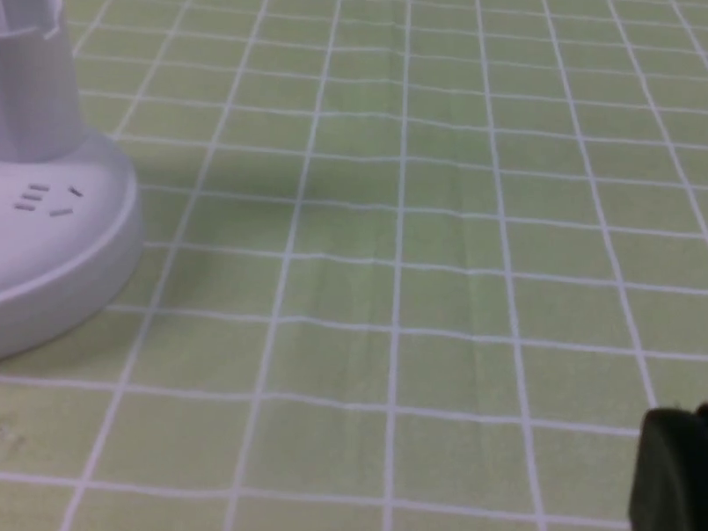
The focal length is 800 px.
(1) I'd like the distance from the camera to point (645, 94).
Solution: 476 mm.
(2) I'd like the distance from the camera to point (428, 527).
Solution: 251 mm.
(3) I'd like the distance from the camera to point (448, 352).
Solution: 308 mm.
